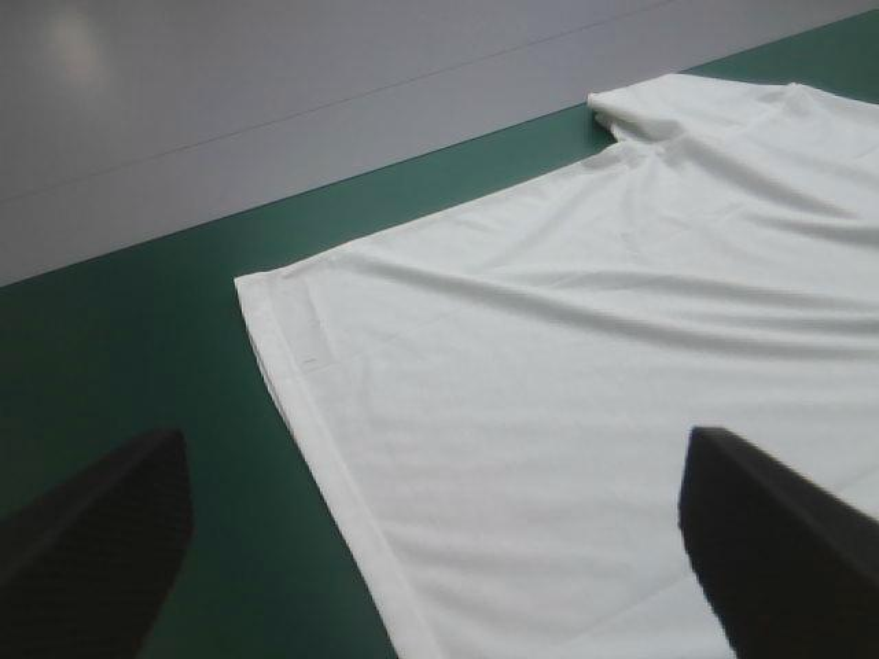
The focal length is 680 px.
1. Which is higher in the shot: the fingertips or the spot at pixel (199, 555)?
the fingertips
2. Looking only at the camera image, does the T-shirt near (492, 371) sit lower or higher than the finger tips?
higher
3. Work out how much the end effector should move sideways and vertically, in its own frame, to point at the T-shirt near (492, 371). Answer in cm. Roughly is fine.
4 cm right; 15 cm down
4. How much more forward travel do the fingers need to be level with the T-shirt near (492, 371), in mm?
335 mm
